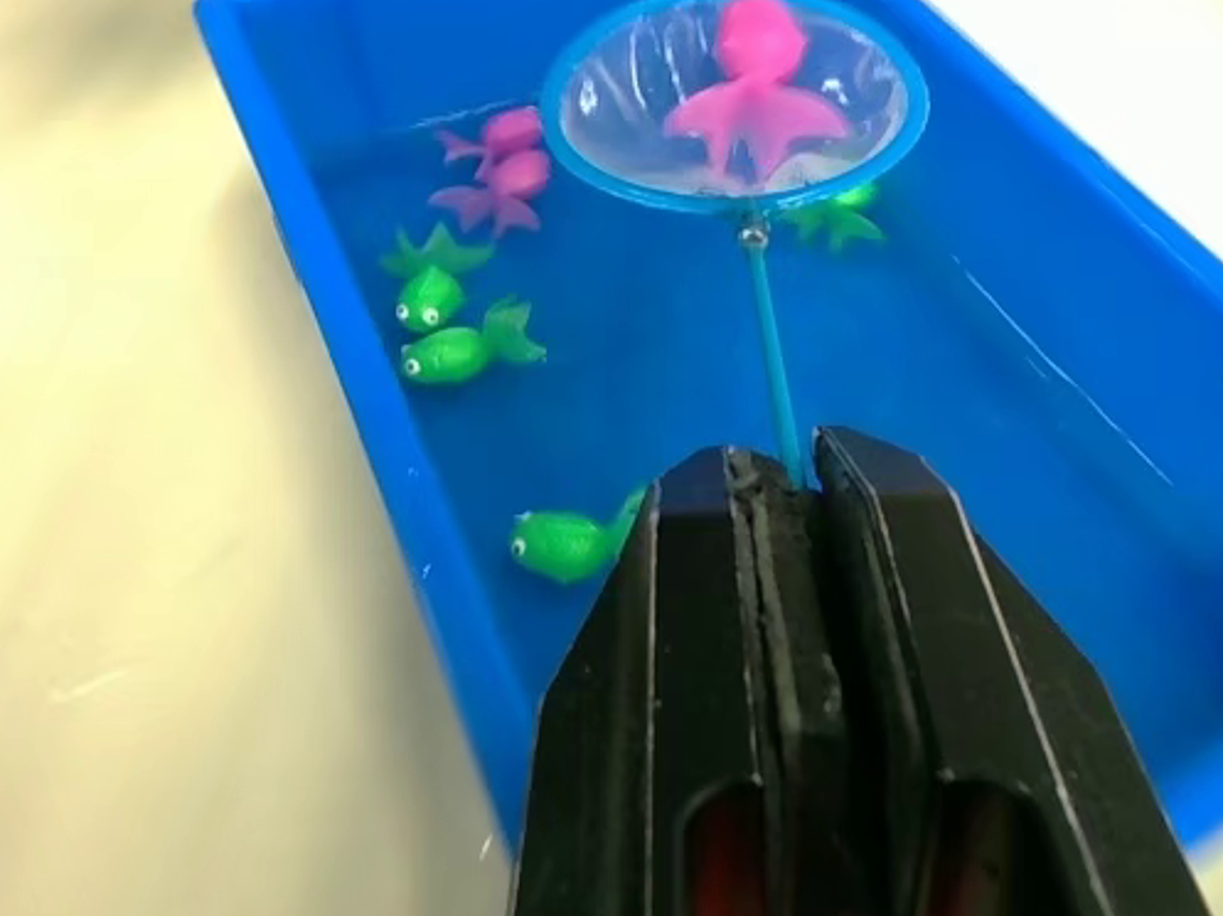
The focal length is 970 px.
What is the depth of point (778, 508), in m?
0.077
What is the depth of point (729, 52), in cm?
19.8
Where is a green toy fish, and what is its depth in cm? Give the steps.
Position in the image: (431, 299)
Opposite edges: (404, 326), (451, 279)
Size in the image = √((451 - 404)² + (326 - 279)²) = 66 px
Real size ≈ 1.8 cm
Depth = focal length · real size / size in the image = 970 · 1.8 / 66 = 26.5 cm
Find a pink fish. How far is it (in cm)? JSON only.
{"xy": [759, 112], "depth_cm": 19.1}
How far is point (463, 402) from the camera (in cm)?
25.9
